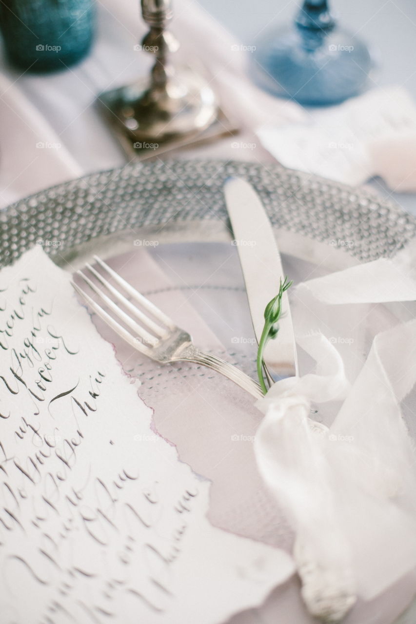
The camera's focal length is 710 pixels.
What's the distance from my viewpoint to the fork tine seen at [119, 311]?
=> 12.5 inches
Guess how far the silver knife is from the lens.
=> 12.8 inches
I need the actual distance from the silver fork seen at [151, 327] to the fork tine seen at [119, 311], not the on-screen one.
=> 0.6 inches
The silver fork — depth?
=> 12.5 inches
How far is the green flower stem seen at [270, 328] from where the picture was taken?
=> 12.0 inches
the depth at the spot at [351, 224]?
=> 13.2 inches
